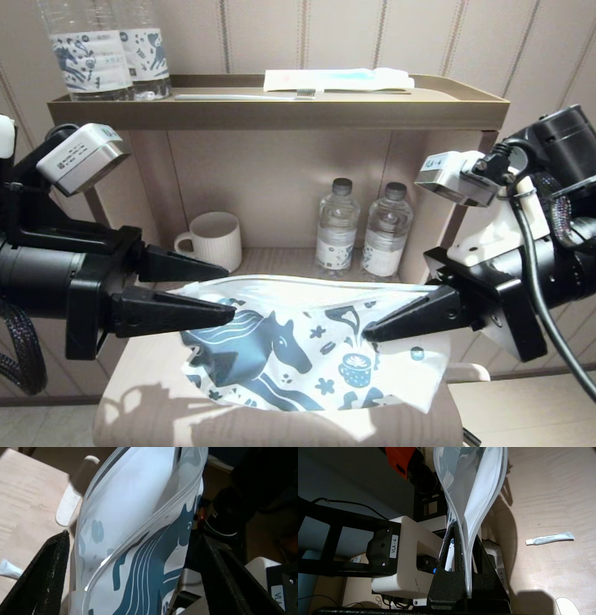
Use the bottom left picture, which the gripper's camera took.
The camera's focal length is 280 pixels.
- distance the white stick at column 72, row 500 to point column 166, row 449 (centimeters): 26.4
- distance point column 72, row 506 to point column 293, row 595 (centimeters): 30.1
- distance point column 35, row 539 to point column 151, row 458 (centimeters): 23.8
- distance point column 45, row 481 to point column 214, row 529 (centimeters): 37.3
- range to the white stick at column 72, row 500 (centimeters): 42.2
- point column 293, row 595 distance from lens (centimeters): 27.5
